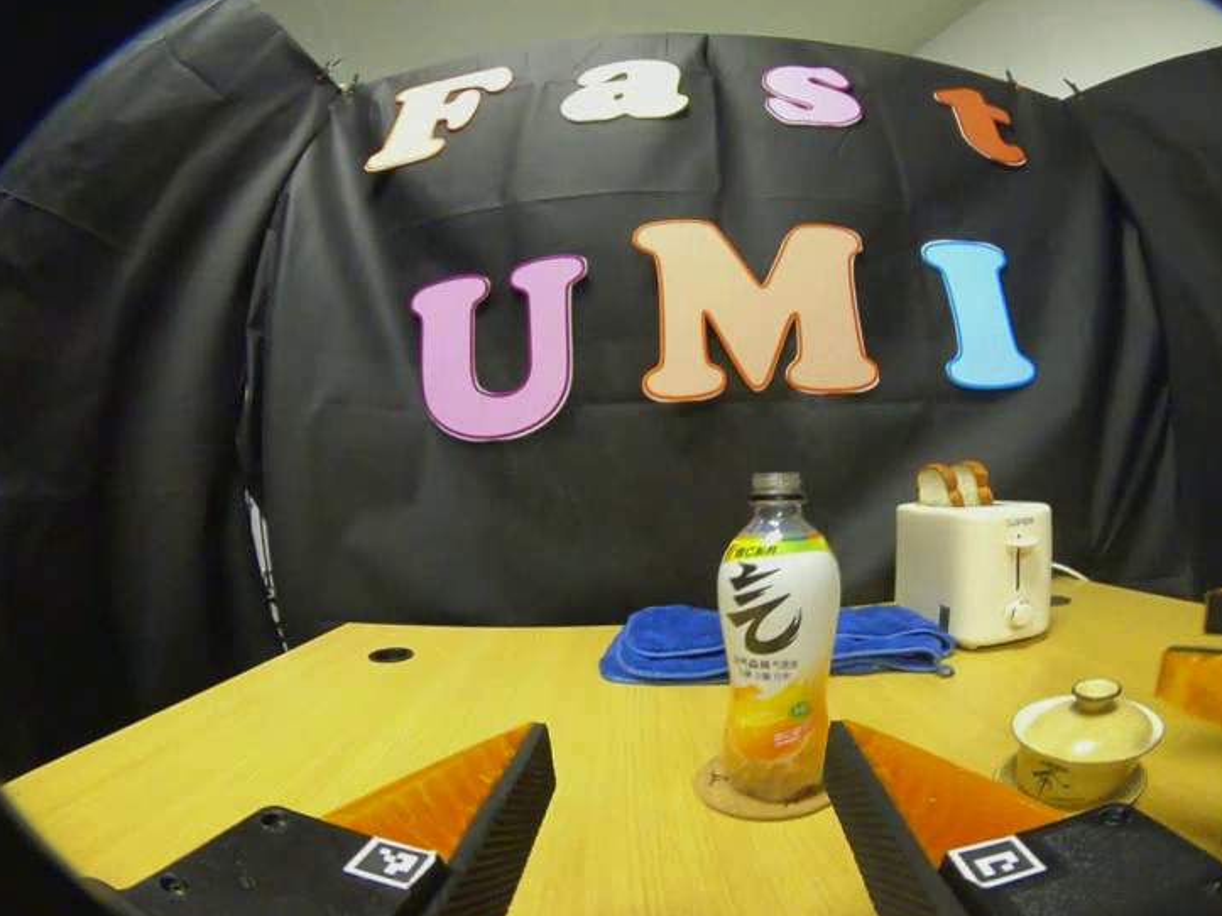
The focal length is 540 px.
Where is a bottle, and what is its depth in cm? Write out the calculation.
Location: (780, 580)
Endpoints: (725, 637), (834, 637)
Span in pixels = 834 − 725 = 109 px
Real span ≈ 5.3 cm
Distance = focal length × real span / span in pixels = 540 × 5.3 / 109 = 26.3 cm
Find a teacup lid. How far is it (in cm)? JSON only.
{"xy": [1094, 727], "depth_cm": 18.5}
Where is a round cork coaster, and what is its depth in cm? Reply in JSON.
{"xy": [712, 783], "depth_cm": 27.8}
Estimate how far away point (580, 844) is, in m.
0.220
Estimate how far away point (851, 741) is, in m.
0.128
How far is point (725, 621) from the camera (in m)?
0.256
